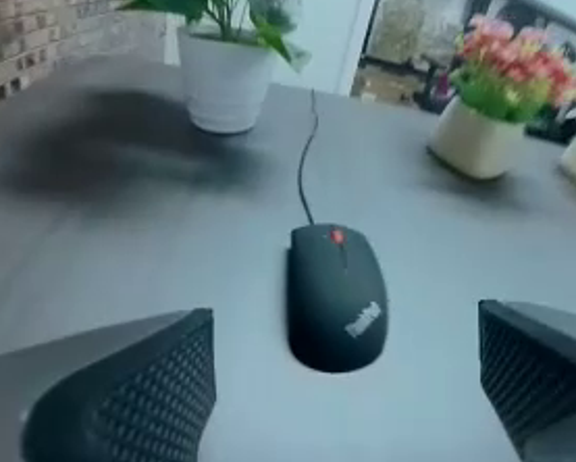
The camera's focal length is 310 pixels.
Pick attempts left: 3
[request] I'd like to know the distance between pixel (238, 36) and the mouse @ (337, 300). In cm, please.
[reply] roughly 29.9 cm
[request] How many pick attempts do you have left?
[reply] 3 attempts
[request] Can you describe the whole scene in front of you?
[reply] A black wired computer mouse with a red scroll wheel lies on a grey surface, between the two dark textured fingers of my gripper. Behind it are a leafy green plant in a white pot and a pale pot of pink flowers. Part of a brick-patterned wall shows at the upper left, and the background at the upper right is cluttered.
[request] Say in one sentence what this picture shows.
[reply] It shows a black wired mouse on a grey surface in front of two potted plants, with gripper fingers at the lower left and right.
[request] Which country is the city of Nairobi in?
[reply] Nairobi is in Kenya.
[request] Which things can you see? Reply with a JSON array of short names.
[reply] ["black computer mouse", "mouse cable", "green plant in white pot", "pink flowers in pale pot", "grey surface", "brick-patterned wall", "gripper fingers"]
